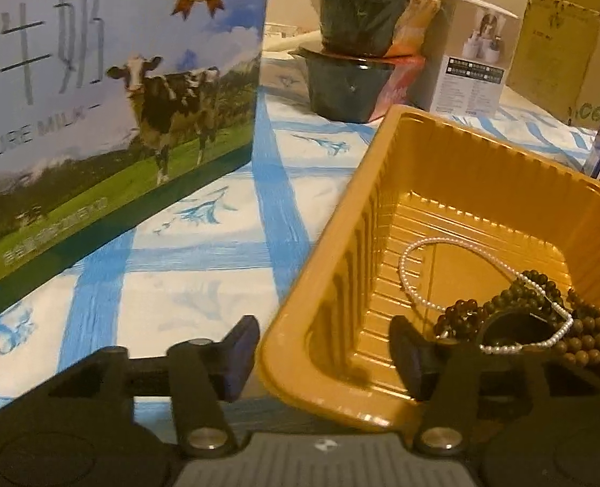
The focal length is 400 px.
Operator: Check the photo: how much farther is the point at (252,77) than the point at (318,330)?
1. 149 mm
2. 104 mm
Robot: 1
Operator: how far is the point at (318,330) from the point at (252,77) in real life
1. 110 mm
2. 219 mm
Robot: 2
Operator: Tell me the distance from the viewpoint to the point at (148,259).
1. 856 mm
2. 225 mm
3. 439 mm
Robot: 2
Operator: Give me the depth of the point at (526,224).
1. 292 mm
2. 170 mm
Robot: 1
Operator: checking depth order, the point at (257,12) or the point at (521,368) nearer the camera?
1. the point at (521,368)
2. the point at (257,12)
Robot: 1
